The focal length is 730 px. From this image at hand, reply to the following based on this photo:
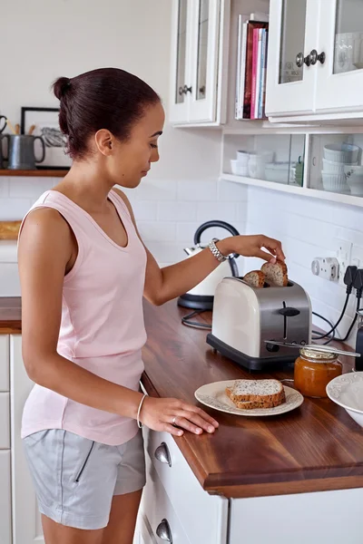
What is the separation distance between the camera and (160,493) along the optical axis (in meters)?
1.81

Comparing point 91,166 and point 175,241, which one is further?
point 175,241

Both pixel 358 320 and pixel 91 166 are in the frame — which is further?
pixel 358 320

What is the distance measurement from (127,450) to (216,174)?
2.07 meters

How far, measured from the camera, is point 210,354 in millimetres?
2107

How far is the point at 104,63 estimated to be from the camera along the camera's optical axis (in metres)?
3.38

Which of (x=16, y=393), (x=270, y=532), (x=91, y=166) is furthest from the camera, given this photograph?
(x=16, y=393)

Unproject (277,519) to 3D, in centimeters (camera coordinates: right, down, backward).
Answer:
(17, 45, -133)

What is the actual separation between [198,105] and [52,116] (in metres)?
0.85

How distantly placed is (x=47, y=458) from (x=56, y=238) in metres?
0.52

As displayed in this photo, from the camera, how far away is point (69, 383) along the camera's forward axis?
1463mm

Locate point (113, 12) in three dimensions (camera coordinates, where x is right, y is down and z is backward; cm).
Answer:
(-31, -119, -335)

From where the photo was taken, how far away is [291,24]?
1842mm

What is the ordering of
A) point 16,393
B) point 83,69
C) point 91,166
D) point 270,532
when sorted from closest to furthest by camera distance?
point 270,532, point 91,166, point 16,393, point 83,69

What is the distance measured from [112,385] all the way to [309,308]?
674 mm

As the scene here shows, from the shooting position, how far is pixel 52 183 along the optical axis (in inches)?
136

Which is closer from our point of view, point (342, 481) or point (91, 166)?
point (342, 481)

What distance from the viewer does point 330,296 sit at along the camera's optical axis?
2.43 m

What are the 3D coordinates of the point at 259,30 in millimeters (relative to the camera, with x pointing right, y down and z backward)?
(265, -827, -2506)

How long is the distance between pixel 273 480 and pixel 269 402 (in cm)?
30

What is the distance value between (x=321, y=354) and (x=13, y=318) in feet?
4.06

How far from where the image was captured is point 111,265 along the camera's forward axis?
160 centimetres

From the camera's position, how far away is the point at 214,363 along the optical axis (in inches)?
79.5
